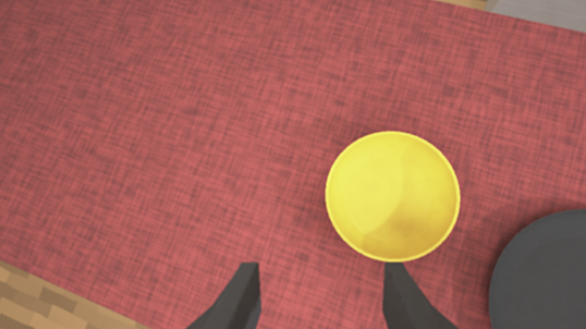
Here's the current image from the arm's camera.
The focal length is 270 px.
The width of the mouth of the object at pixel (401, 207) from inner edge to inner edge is 14.0 centimetres.
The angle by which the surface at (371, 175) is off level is 0 deg.
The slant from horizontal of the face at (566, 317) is 0 deg.
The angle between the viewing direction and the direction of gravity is 18 deg.
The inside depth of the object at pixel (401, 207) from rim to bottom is 3.5 centimetres.
